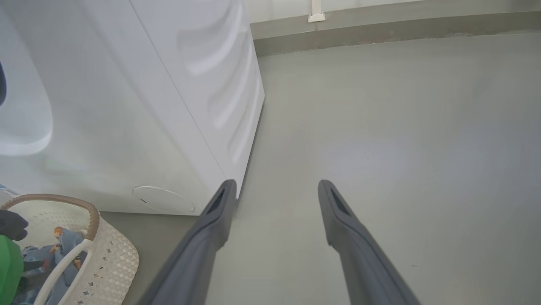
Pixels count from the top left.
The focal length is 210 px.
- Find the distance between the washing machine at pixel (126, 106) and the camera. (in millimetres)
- 198 millimetres
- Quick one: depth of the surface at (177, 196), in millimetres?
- 337 millimetres
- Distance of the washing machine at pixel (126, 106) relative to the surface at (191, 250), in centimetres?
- 19.4 centimetres
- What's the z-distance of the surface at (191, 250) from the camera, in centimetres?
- 6.3 centimetres
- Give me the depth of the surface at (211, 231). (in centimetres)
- 7.2 centimetres
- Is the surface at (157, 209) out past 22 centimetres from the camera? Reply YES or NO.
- YES
